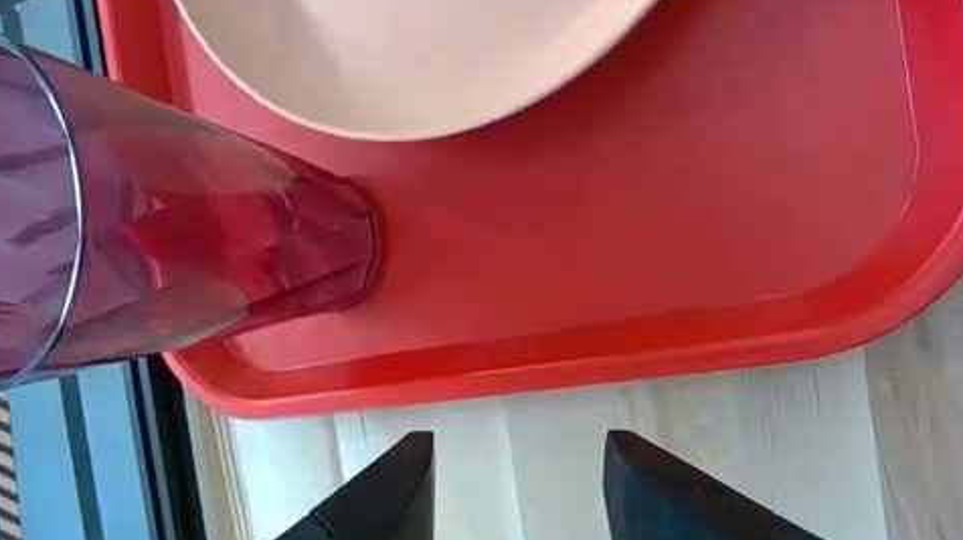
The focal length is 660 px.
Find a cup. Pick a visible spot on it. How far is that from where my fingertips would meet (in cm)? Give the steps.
Where the fingertips would meet: pixel (528, 464), depth ≈ 11.0 cm
Cup: pixel (120, 211), depth ≈ 15.7 cm
Forward = object depth - fingertip depth = 15.7 - 11.0 = 4.7 cm
Right of the fingertips ≈ -9.4 cm
Down from the fingertips ≈ -5.2 cm
Distance = sqrt(forward^2 + right^2 + down^2) = sqrt(4.7^2 + (-9.4)^2 + (-5.2)^2) = 11.7 cm
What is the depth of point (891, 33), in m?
0.213
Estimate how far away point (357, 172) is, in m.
0.299
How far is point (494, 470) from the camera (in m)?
0.283
